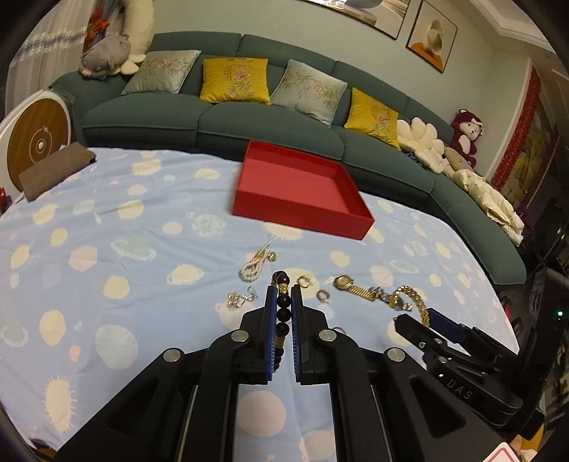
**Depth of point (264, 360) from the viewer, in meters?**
0.066 meters.

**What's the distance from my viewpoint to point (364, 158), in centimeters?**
102.6 centimeters.

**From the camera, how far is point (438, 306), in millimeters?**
319 millimeters.

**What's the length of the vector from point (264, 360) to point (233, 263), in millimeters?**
218 millimeters.

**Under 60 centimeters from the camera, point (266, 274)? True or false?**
True.

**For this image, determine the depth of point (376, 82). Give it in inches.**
51.2 inches.

